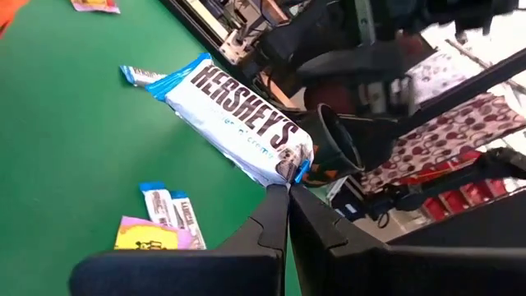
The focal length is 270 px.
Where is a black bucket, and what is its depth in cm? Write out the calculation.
Location: (337, 163)
Edge pixels: (310, 111), (335, 179)
Apparent size = √((335 − 310)² + (179 − 111)²) = 72 px
Actual size ≈ 15.4 cm
Distance = focal length × actual size ÷ apparent size = 270 × 15.4 ÷ 72 = 57.8 cm
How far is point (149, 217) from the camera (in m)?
0.305
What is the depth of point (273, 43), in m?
0.585
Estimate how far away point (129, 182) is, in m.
0.309
